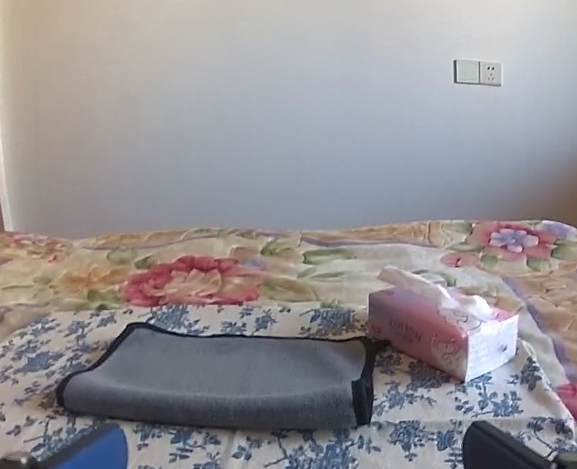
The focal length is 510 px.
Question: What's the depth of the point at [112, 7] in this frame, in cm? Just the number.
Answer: 178.4

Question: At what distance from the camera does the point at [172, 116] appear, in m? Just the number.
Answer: 1.870

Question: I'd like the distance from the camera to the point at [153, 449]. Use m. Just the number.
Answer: 0.392

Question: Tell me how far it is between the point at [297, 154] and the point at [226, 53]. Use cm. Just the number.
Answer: 45.9

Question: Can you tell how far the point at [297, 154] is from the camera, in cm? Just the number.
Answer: 184.5

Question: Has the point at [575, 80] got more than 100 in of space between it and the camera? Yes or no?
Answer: No.

